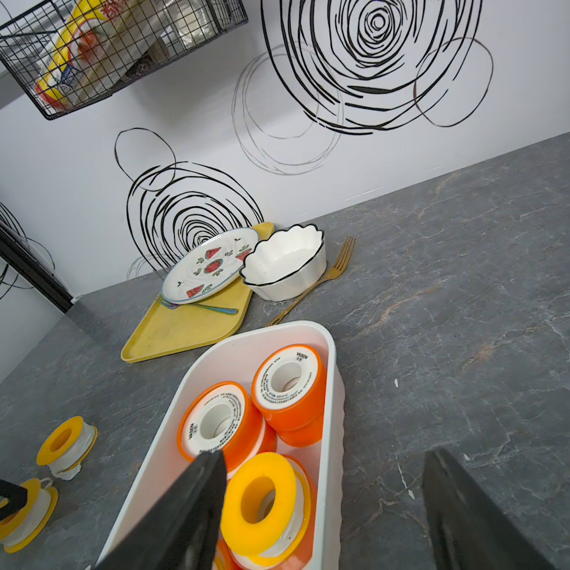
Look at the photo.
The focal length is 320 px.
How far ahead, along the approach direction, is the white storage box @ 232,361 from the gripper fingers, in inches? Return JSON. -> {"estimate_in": 8.3}
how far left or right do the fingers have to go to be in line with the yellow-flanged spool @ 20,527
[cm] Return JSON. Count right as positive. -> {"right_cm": -30.9}
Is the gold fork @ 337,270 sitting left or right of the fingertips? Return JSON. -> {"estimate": "right"}
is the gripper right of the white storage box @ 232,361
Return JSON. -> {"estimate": true}
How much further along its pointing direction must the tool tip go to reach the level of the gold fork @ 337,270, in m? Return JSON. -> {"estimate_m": 0.367}
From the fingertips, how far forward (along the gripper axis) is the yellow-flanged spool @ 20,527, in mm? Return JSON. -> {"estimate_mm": 121}
